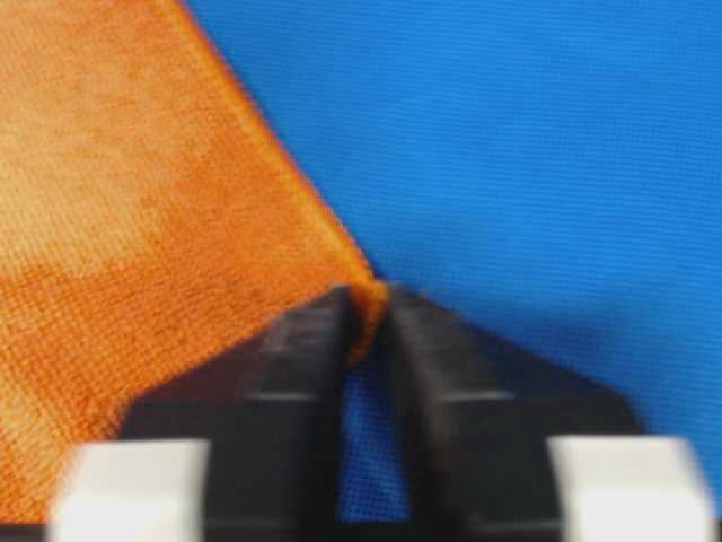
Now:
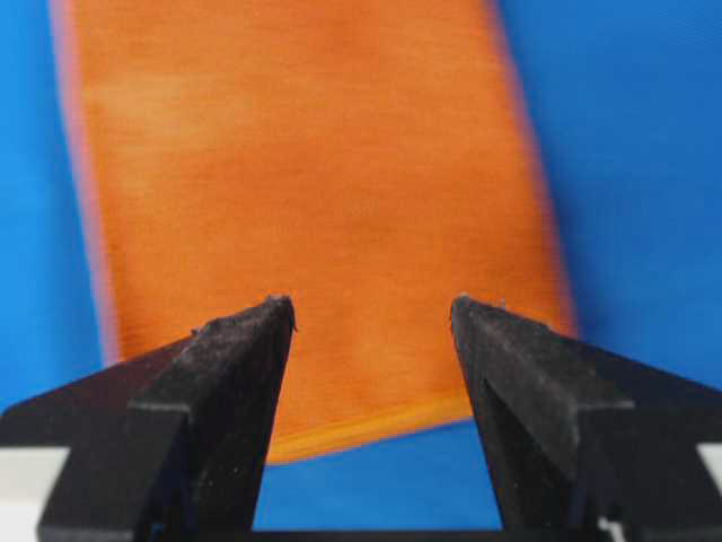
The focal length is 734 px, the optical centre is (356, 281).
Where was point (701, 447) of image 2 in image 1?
on the gripper
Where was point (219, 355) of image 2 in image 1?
on the gripper
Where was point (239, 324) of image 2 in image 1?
on the gripper
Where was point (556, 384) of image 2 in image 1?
on the gripper
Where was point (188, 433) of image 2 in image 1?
on the gripper
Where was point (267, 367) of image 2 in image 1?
on the gripper
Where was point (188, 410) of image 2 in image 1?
on the gripper
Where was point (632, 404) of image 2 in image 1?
on the gripper
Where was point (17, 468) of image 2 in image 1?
on the gripper
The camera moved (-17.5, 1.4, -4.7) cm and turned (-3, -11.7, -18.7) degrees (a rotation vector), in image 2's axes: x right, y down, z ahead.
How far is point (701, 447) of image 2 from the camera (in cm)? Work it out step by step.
Same point in image 1: it moves with the camera, so can't triangulate
Depth by eye ≈ 7.8 cm
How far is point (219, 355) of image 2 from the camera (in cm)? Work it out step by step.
Same point in image 1: it moves with the camera, so can't triangulate
Depth by eye ≈ 10.8 cm
